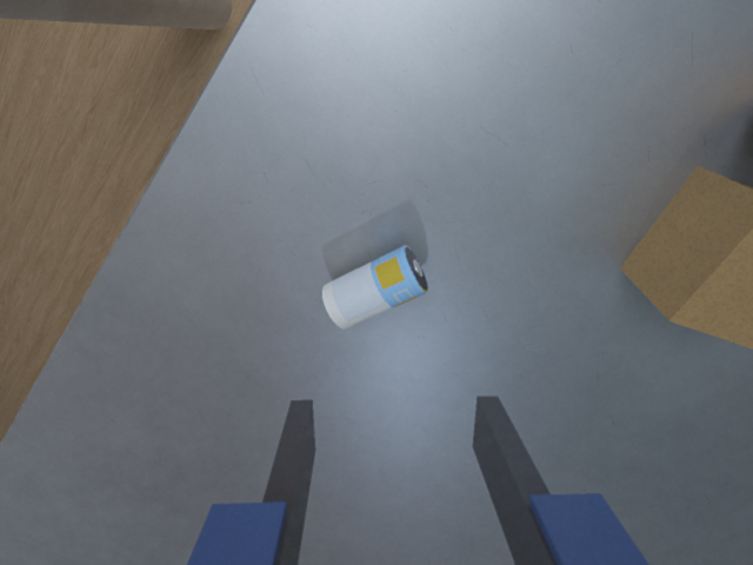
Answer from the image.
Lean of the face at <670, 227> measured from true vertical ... 0 degrees
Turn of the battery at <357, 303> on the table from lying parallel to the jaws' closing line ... 31 degrees
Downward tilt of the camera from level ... 59 degrees
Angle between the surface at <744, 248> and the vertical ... 88 degrees
